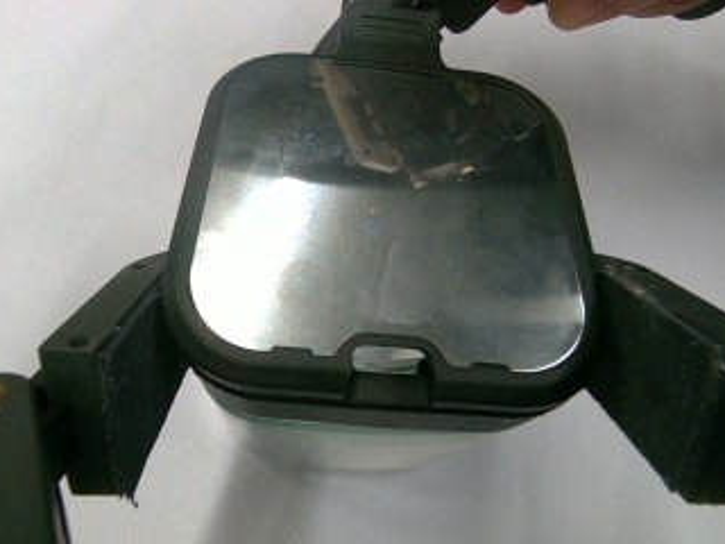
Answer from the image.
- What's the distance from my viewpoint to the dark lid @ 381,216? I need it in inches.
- 3 in
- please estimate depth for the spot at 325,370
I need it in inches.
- 3 in
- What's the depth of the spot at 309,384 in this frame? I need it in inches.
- 3 in
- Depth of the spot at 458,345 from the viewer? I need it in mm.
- 76 mm
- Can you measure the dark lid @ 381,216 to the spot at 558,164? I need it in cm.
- 4 cm
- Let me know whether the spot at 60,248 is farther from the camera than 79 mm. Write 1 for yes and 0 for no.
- 1
